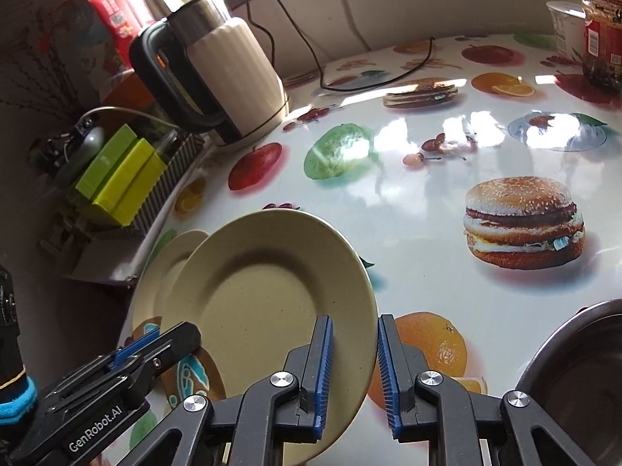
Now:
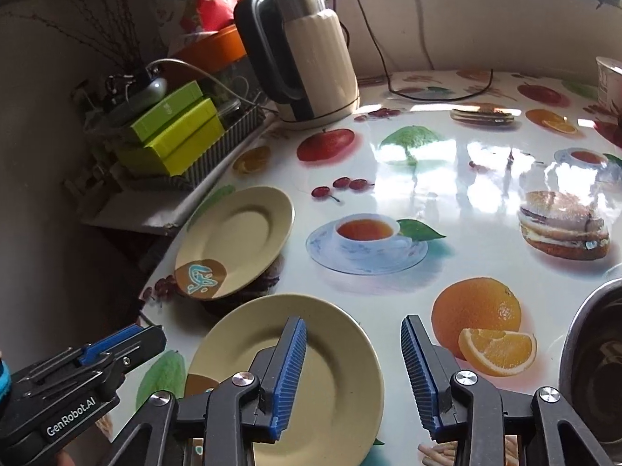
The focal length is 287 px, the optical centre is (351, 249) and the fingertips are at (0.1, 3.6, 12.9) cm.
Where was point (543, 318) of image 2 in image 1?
[496, 356]
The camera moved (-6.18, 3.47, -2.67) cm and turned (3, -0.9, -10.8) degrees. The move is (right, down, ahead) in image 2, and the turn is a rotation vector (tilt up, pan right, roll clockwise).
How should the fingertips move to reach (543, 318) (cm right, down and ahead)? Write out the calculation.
Match in image 1: (496, 356)
Lens distortion: significant, but it mostly cancels in the depth
With the camera's turn undone = (496, 356) rotated by (-3, 0.9, 10.8) degrees = (480, 401)
Parallax in y = 401 - 318 = 83 px
Pixels from centre = 401 - 249 = 152 px
Depth = (focal length * move down - pixels from centre * move ahead) / parallax = (287 * 3.47 - 152 * (-2.67)) / 83 = (995.89 - (-405.84)) / 83 = 1401.73 / 83 = 16.9 cm
Right of the camera ≈ 13.9 cm
Down from the camera ≈ 5.0 cm
Offset = (right, down, depth) - fingertips = (13.9, 5.0, 16.9) - (0.1, 3.6, 12.9) = (13.8, 1.4, 4.0) cm
Would closing now pinch that exact spot? no
